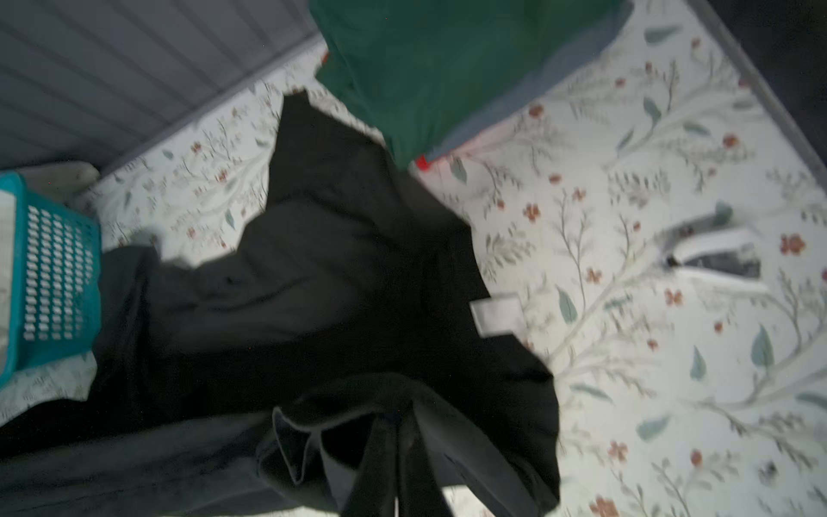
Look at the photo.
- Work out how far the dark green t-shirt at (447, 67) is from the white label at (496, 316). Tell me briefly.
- Somewhere around 22.1 cm.
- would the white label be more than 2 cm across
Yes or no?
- Yes.
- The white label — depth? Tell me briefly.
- Looks like 29.0 cm.
